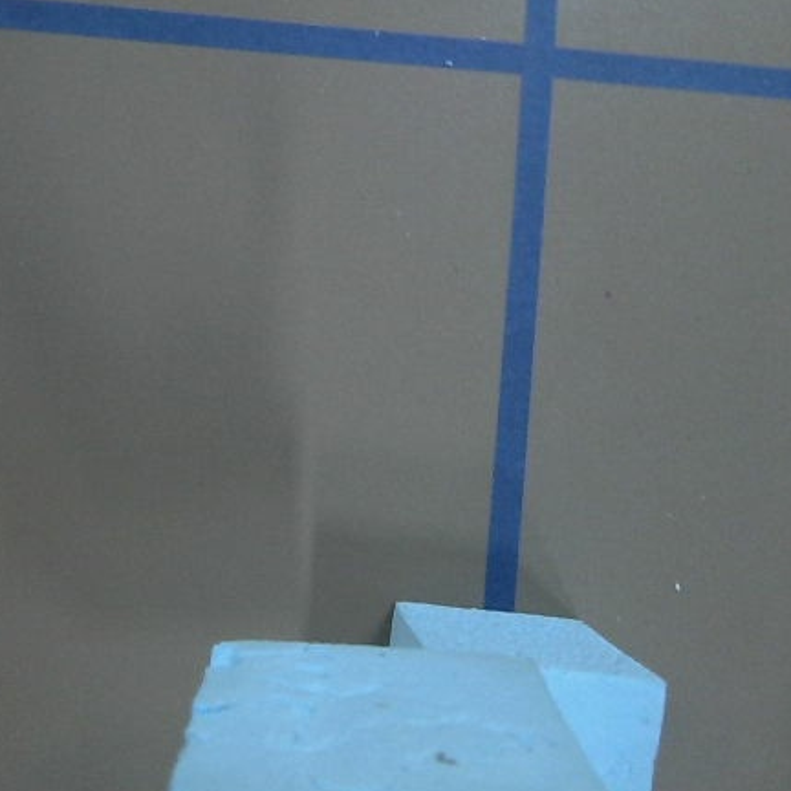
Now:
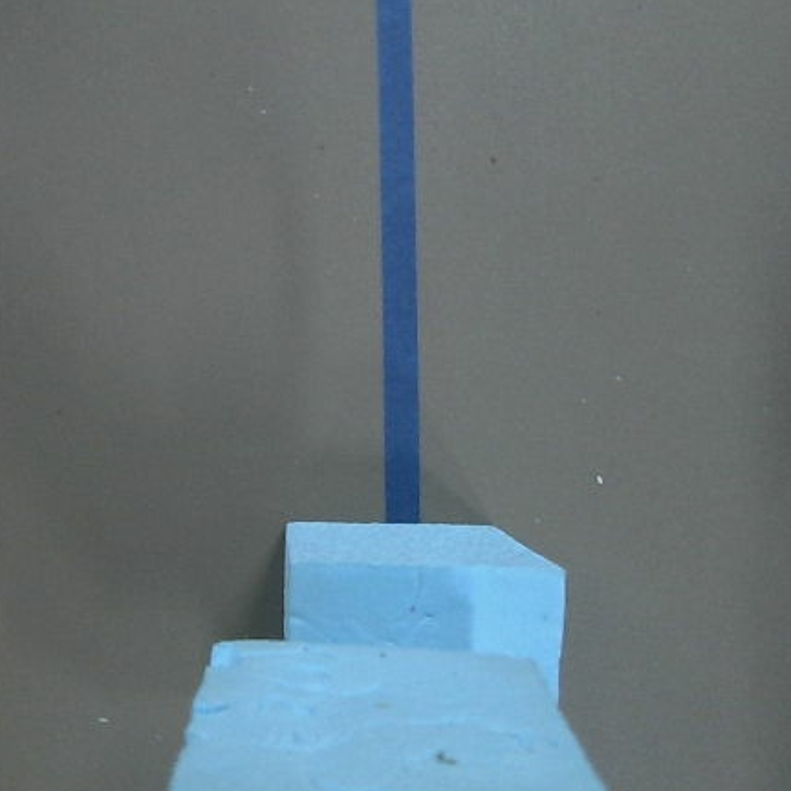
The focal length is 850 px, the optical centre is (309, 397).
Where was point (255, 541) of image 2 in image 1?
[365, 614]
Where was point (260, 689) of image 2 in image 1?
moved
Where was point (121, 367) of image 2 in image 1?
[262, 448]
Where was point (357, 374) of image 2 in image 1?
[470, 474]
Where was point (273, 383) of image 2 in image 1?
[395, 475]
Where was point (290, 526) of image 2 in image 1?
[398, 605]
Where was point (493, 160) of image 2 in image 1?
[607, 294]
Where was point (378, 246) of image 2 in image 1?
[498, 361]
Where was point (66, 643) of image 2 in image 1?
[190, 691]
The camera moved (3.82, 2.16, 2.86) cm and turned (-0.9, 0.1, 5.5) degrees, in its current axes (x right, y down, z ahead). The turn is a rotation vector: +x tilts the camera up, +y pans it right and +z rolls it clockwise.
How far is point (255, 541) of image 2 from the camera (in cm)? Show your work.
In image 1: (365, 614)
Lens distortion: small
With the camera's turn undone = (365, 614) rotated by (0.9, -0.1, -5.5) degrees = (383, 594)
Shift in x = 383 − 255 = 128 px
Pixels from centre = 383 − 309 = 74 px
Depth = (focal length × move right − pixels from centre × move ahead) / shift = (850 × 3.82 − 74 × 2.86) / 128 = (3247 − 211.64) / 128 = 3035.36 / 128 = 23.7 cm
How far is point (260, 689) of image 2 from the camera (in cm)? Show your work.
In image 1: it moved, so can't triangulate
Depth by eye ≈ 12.7 cm
